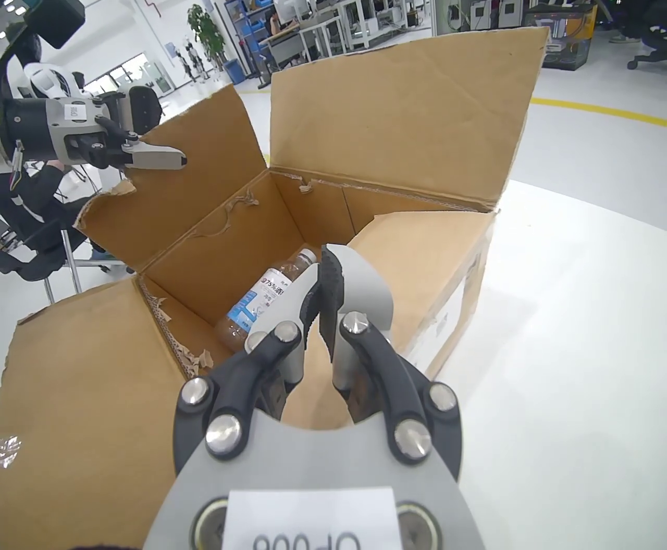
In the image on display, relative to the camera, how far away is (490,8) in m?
2.163

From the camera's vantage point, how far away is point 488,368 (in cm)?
25.5

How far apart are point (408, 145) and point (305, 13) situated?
18.941ft

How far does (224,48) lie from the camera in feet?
15.043

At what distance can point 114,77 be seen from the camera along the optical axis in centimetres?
457.2

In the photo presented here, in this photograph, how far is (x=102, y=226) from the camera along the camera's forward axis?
25.7 cm

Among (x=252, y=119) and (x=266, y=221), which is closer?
(x=266, y=221)

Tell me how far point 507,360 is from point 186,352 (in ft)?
1.023

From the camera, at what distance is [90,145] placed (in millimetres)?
215

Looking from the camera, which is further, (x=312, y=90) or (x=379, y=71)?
(x=312, y=90)

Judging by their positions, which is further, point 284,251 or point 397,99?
point 284,251

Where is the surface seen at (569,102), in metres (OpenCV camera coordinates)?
(1.619, -1.074, 1.452)

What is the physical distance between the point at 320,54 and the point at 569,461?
6.041 meters

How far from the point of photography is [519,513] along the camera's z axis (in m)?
0.180

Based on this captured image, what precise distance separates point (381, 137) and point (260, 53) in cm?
563.8

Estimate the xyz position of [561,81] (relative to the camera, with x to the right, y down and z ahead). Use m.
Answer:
(1.765, -1.369, 1.628)

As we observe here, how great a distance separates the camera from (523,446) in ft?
0.677

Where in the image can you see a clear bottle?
(260, 301)
